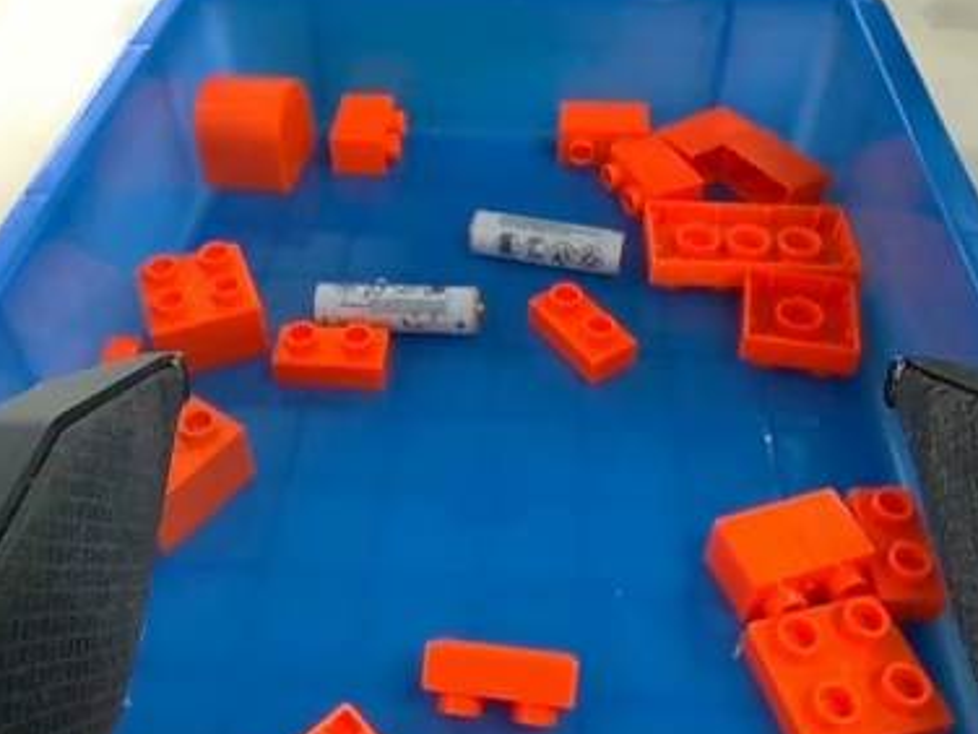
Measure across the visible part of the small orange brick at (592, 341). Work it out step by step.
True span ≈ 3.0 cm
Endpoints: (543, 295), (623, 370)
Span in the image = √((623 − 543)² + (370 − 295)²) = 110 px
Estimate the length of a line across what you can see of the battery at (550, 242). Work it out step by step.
True span ≈ 4.5 cm
Endpoints: (469, 229), (620, 254)
Span in the image = √((620 − 469)² + (254 − 229)²) = 153 px
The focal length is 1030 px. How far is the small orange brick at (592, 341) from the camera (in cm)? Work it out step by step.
Depth = focal length × true span ÷ span in the image = 1030 × 3.0 ÷ 110 = 28.1 cm
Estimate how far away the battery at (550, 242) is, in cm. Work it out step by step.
Depth = focal length × true span ÷ span in the image = 1030 × 4.5 ÷ 153 = 30.3 cm
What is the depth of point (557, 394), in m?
0.273
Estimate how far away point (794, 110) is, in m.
0.343
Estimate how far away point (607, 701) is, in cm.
20.9
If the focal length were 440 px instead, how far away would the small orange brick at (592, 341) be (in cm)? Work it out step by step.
Depth = focal length × true span ÷ span in the image = 440 × 3.0 ÷ 110 = 12.0 cm
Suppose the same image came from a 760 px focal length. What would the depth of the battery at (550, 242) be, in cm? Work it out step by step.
Depth = focal length × true span ÷ span in the image = 760 × 4.5 ÷ 153 = 22.4 cm
